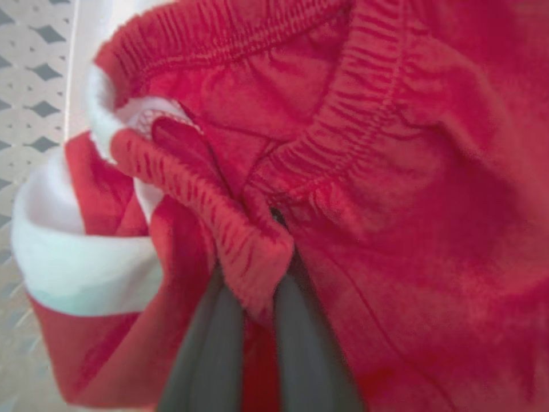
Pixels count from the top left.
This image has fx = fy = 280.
sensor-to-spot at pixel (4, 134) distance (inches)	3.4
distance camera to the spot at pixel (64, 38) (inches)	3.8
the spot at pixel (35, 155) distance from viewpoint (inches)	3.8
depth to the spot at pixel (66, 125) (inches)	4.2
